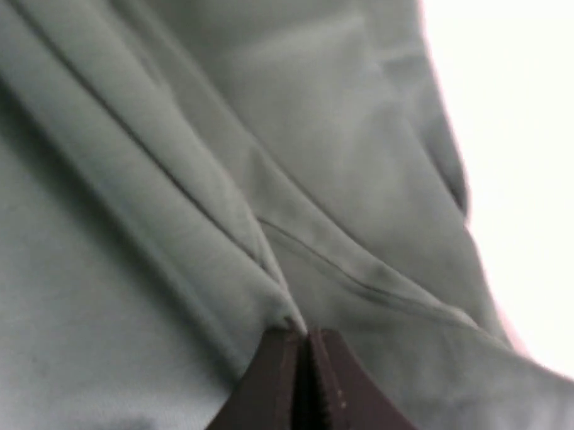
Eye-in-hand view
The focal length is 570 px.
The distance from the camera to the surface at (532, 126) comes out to 22.9 cm.
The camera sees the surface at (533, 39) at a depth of 23.7 cm.
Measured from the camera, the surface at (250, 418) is 8.1 cm away.
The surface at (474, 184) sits 21.7 cm from the camera.
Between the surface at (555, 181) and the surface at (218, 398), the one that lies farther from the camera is the surface at (555, 181).
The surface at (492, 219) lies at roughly 21.7 cm from the camera.
